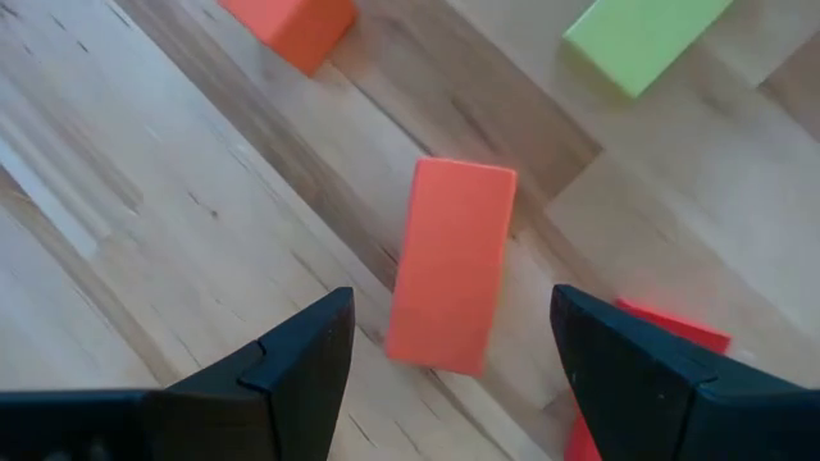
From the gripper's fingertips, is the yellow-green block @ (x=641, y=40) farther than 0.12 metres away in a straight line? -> No.
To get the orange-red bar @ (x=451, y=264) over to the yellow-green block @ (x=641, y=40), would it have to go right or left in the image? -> Right.
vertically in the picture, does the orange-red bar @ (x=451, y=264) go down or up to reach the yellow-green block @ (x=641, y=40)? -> Up.
